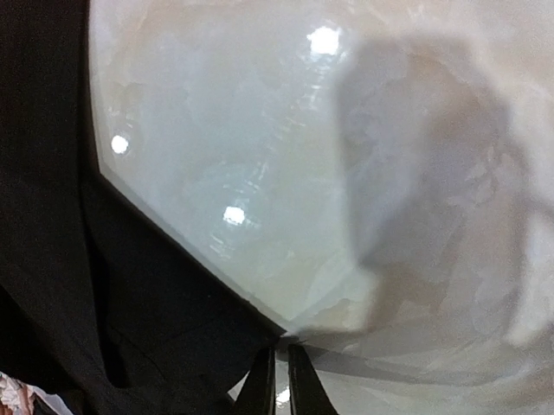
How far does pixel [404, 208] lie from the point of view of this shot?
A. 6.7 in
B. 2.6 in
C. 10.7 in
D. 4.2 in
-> B. 2.6 in
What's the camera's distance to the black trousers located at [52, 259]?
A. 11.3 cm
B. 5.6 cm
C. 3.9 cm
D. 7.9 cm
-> A. 11.3 cm
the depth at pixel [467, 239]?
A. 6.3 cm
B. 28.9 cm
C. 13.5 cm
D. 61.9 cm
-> A. 6.3 cm
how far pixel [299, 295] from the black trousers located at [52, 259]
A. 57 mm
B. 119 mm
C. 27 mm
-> B. 119 mm
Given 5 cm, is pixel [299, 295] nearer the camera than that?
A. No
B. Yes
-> A. No
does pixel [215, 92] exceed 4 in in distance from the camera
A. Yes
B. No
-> B. No
